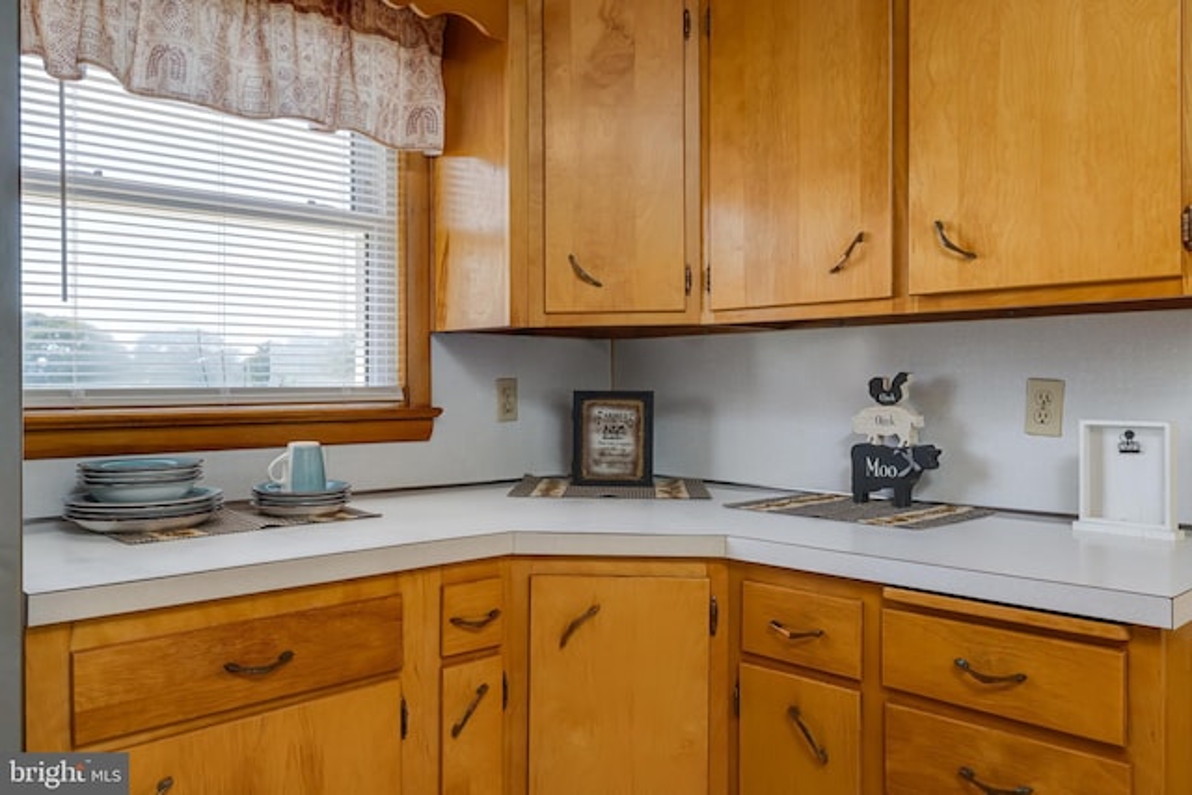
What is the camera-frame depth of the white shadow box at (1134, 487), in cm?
164.9
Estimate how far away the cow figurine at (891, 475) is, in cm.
197.0
